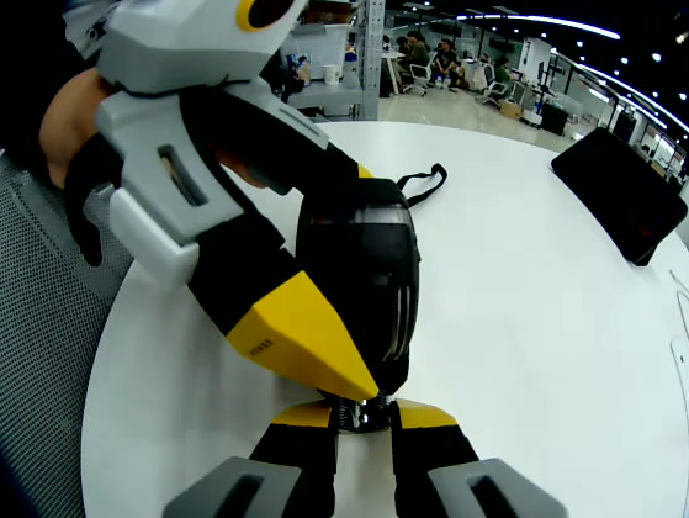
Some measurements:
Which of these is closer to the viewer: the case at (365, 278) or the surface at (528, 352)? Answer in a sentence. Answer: Checking the case at (365, 278) against the surface at (528, 352), the one with less depth is the case at (365, 278).
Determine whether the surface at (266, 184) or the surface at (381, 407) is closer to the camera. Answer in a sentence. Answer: Measured from the camera, the closer of the surface at (266, 184) and the surface at (381, 407) is the surface at (381, 407).
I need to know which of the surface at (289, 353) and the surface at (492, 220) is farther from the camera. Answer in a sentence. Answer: Given the surface at (289, 353) and the surface at (492, 220), the farther one from the lens is the surface at (492, 220).
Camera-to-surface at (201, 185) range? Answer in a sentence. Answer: The z-distance from the camera to the surface at (201, 185) is 64 mm.
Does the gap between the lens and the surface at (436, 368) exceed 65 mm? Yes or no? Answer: Yes.
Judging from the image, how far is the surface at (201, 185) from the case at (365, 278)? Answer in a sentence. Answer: A straight line from the surface at (201, 185) to the case at (365, 278) would be 56 mm long.
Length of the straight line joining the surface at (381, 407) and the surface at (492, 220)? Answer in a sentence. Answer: Taking depth into account, the surface at (381, 407) and the surface at (492, 220) are 198 mm apart.
